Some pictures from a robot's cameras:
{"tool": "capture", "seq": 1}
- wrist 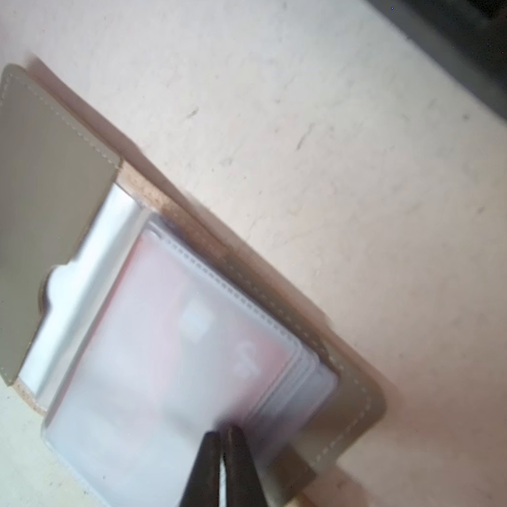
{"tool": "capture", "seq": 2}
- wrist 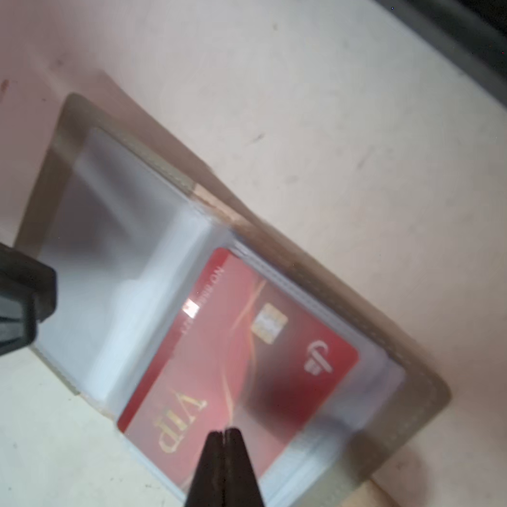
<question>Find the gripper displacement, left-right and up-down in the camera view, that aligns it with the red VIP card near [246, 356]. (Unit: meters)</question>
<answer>right by 0.008 m, up by 0.013 m</answer>
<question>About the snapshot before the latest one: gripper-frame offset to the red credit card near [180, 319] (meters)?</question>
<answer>left by 0.011 m, up by 0.032 m, forward by 0.014 m</answer>
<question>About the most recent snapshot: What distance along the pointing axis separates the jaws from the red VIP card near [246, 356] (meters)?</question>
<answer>~0.021 m</answer>
